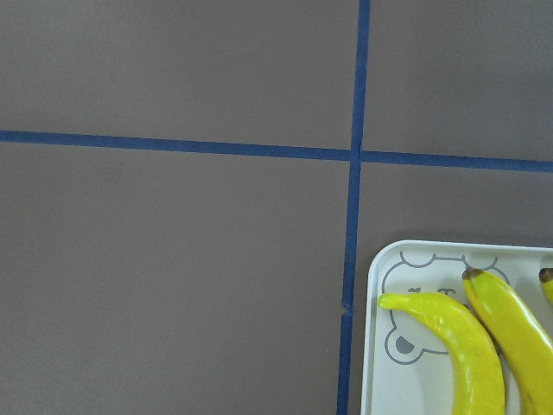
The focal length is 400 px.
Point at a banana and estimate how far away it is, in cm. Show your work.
Pixel: (524, 343)
Edge pixels: (499, 346), (541, 327)
Apparent span = √((541 - 499)² + (346 - 327)²) = 46 px
Real span ≈ 3.5 cm
Distance from the camera = focal length × real span / apparent span = 400 × 3.5 / 46 = 30.4 cm
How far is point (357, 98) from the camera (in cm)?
35.5
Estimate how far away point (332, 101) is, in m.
0.355
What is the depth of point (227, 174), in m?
0.355
